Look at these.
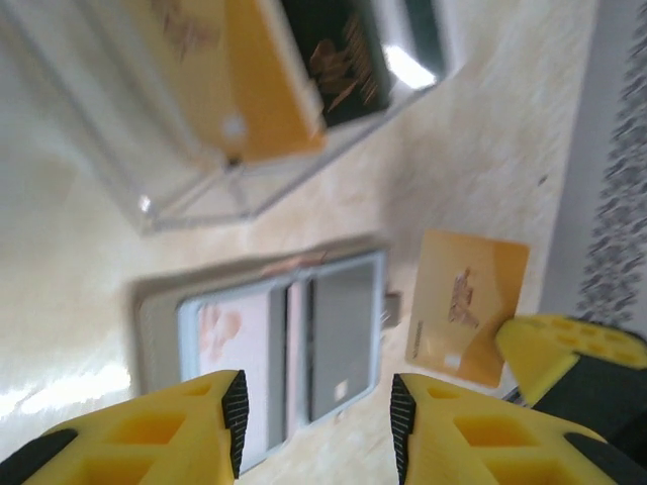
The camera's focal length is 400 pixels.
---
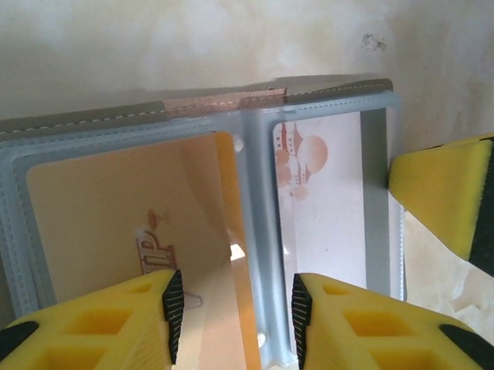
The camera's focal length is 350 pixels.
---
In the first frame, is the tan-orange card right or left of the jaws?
right
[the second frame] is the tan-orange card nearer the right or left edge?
left
